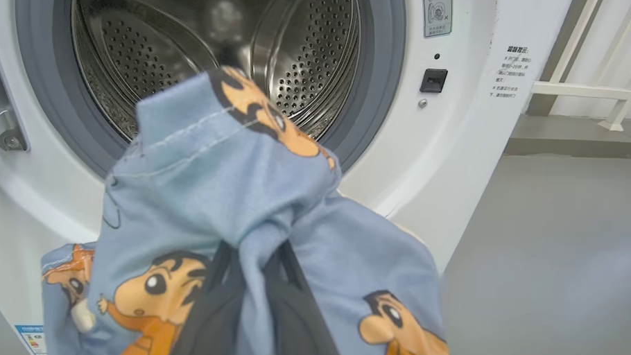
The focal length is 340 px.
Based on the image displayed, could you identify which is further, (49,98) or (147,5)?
(147,5)

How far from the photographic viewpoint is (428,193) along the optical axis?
0.380 m

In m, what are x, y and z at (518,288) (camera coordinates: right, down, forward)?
(0.409, 0.225, 0.741)

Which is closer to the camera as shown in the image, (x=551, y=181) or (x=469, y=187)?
(x=469, y=187)

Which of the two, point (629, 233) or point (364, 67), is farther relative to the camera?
point (629, 233)

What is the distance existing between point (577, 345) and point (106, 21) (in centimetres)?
98.8

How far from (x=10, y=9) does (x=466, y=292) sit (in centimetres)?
79.9

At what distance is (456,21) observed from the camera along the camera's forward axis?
0.304m

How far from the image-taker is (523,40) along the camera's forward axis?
0.308m

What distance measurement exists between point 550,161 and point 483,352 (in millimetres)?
917

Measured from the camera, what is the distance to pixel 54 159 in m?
0.283

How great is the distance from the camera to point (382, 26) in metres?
0.291

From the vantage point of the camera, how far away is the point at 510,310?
0.684 meters

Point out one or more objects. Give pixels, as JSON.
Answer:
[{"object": "cloth", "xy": [251, 181]}]

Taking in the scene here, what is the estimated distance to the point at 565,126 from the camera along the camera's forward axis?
143.4 centimetres

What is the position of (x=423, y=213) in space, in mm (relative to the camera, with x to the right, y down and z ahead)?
(118, 41, 396)

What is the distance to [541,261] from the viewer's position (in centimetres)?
81.9

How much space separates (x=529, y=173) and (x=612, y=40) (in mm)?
622
